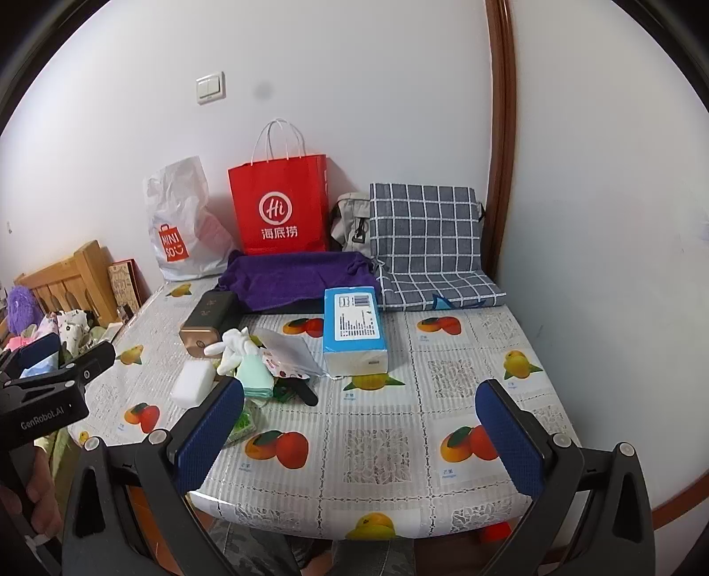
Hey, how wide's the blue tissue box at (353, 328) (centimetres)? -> Around 8.9 cm.
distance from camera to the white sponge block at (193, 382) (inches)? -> Around 13.4 in.
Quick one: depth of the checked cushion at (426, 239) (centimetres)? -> Around 61.2 cm.
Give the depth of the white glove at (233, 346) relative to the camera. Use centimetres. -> Around 37.0 cm.
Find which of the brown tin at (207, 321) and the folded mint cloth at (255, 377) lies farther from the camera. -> The brown tin.
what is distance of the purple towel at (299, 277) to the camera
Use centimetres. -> Around 64.2 cm.
